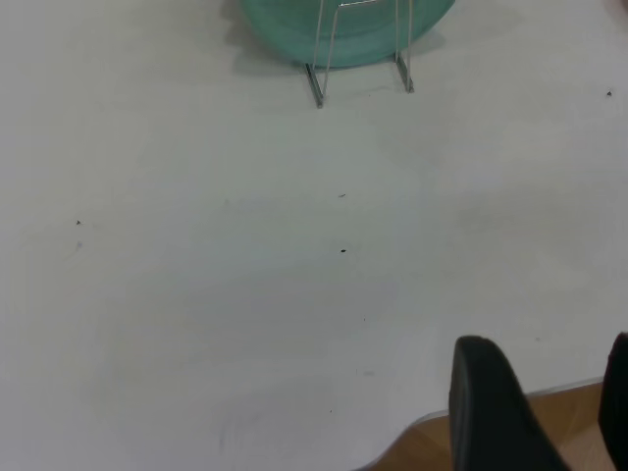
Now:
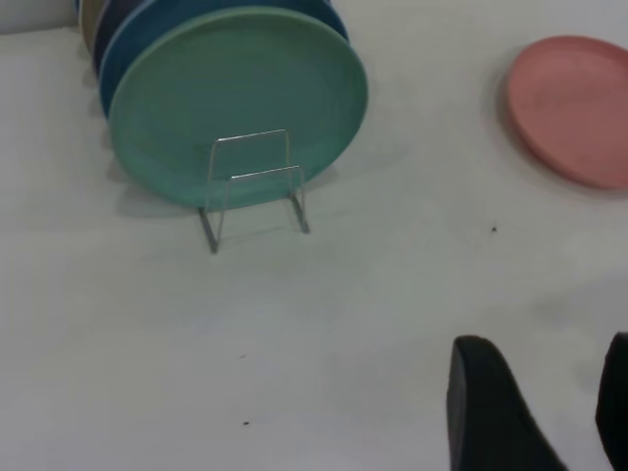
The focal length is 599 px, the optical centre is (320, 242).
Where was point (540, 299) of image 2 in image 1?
out of view
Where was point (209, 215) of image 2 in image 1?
[316, 74]
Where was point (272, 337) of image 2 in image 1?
[372, 180]
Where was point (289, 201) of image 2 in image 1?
[395, 64]
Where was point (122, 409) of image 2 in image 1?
[232, 230]
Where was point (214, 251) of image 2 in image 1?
[319, 106]
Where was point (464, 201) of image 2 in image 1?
[577, 67]
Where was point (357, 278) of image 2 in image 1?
[459, 133]
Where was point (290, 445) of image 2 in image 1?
[386, 272]
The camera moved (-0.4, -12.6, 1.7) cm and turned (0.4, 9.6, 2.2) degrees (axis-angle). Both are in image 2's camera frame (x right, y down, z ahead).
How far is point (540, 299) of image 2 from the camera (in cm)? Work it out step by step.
Same point in image 1: out of view, so can't triangulate
Depth ≈ 53.9 cm
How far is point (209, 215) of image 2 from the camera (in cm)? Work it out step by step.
Same point in image 1: (316, 74)
Lens distortion: small
With the camera's turn undone = (316, 74) rotated by (-0.4, -9.6, -2.2) degrees = (208, 78)
Parallax in y = 78 - 215 = -137 px
Pixels from centre = 78 - 242 = -164 px
Depth = (focal length * move down - pixels from centre * move ahead) / parallax = (599 * (-12.6) - (-164) * 1.7) / (-137) = (-7547.4 - (-278.8)) / (-137) = -7268.6 / (-137) = 53.1 cm
